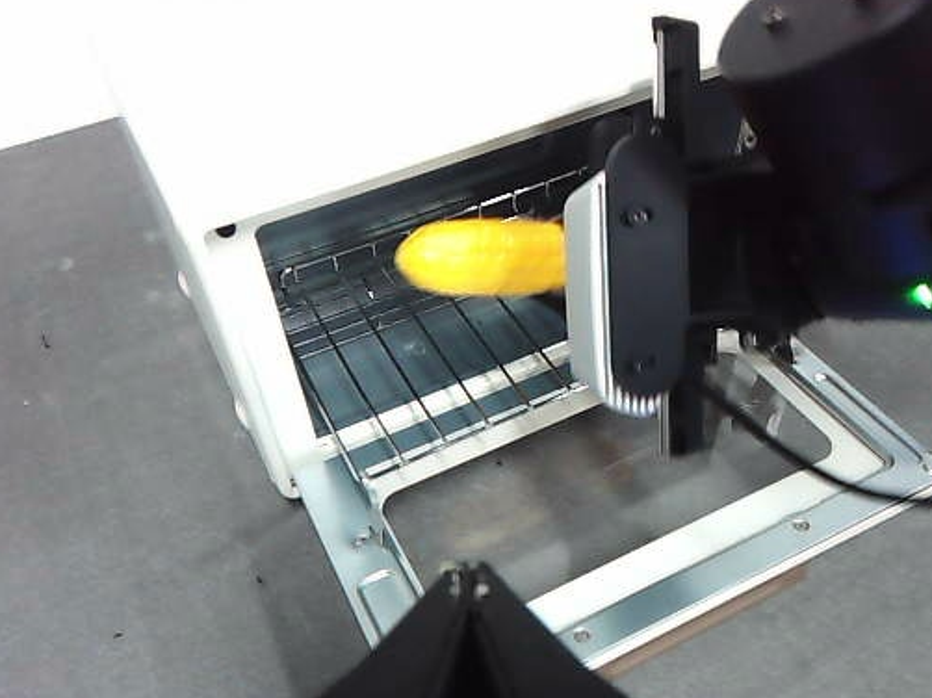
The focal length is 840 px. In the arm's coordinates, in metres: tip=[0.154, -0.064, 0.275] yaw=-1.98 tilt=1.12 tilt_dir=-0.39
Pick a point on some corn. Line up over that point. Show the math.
Corn: at (485, 257)
Where the gripper would land: below the image
Error right in the image ~ 0.002 m
Error up in the image ~ 0.210 m
Image right, in the arm's axes = (cos(yaw), sin(yaw)) = (cos(-1.98), sin(-1.98)) = (-0.398, -0.917)
Image up, in the arm's axes = (-sin(yaw), cos(yaw)) = (0.917, -0.398)
Move = error right * image right + error up * image up = 0.002 * (-0.398, -0.917) + 0.210 * (0.917, -0.398) = (0.192, -0.085) m
Goal = tip + move = (0.154, -0.064) + (0.192, -0.085) = (0.346, -0.149) m
Length of the move = sqrt(0.192**2 + (-0.085)**2) = 0.210 m
Lined up already (within 0.02 m)? 0.210 >= 0.02, so no
